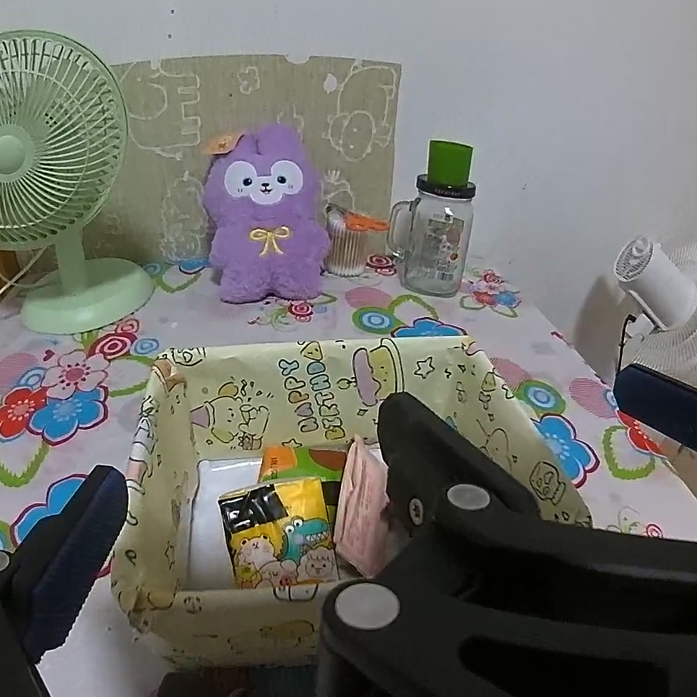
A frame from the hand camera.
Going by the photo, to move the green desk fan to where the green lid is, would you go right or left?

right

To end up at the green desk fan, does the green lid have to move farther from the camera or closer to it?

closer

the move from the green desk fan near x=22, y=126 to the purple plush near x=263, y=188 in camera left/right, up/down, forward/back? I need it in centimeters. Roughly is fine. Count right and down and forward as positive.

20, 1, 19

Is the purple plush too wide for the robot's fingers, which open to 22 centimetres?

no

